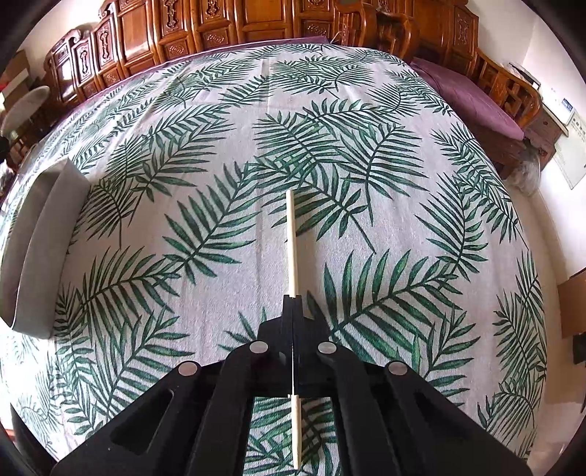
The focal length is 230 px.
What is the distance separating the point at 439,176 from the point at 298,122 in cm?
15.5

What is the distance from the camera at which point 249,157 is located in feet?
0.621

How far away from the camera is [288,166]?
183 mm

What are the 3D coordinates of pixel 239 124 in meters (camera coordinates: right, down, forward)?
(-0.057, -0.133, 0.213)

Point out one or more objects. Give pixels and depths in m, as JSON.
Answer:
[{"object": "chopstick", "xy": [291, 234], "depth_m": 0.151}]

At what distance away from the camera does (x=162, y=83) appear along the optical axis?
1.009 feet

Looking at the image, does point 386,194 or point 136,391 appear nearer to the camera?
point 136,391

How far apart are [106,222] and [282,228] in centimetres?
17.9

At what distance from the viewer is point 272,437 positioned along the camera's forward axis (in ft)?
0.325

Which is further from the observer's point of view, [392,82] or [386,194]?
[392,82]

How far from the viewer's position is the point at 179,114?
0.775 feet

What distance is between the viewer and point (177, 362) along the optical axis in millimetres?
119

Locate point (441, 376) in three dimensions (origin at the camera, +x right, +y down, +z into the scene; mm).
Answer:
(102, 88, 109)

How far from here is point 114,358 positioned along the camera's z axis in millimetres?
115

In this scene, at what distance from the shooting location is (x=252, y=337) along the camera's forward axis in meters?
0.127

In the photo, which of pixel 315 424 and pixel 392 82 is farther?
pixel 392 82

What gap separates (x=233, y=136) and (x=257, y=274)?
148 millimetres
